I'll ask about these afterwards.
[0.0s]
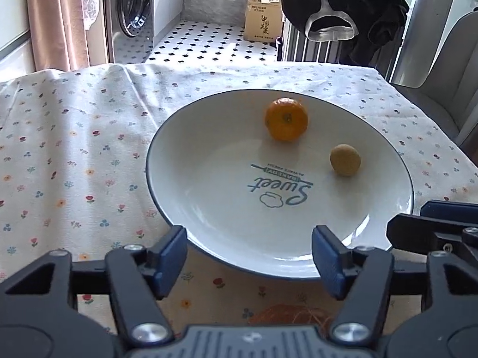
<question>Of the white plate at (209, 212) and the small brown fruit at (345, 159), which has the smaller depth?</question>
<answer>white plate</answer>
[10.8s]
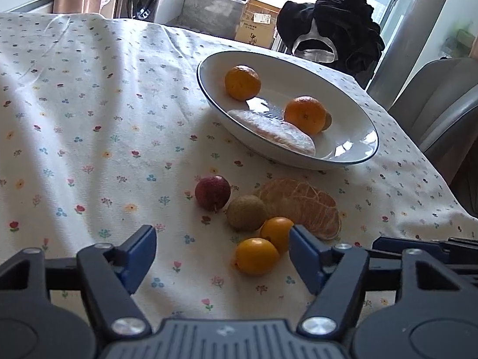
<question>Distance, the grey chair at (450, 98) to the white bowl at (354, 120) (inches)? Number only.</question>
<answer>36.1</answer>
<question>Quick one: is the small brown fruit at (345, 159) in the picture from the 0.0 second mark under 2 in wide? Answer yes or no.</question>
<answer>Yes.</answer>
